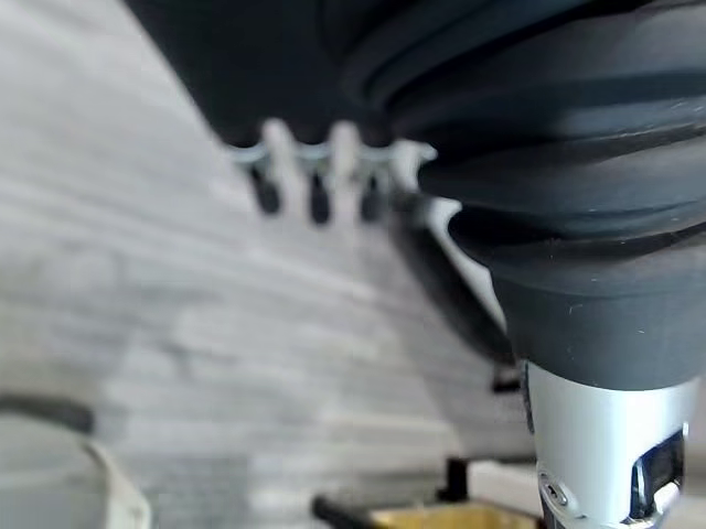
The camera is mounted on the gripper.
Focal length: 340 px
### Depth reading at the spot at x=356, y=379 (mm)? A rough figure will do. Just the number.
615

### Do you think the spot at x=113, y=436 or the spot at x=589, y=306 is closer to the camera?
spot at x=589, y=306

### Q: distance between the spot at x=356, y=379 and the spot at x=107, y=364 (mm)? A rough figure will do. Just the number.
366

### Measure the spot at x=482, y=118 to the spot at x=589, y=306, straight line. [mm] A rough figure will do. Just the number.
50

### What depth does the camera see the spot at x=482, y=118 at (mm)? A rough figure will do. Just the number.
69

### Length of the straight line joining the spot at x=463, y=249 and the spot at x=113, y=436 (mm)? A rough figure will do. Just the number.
499

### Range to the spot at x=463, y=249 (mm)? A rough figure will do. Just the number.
96

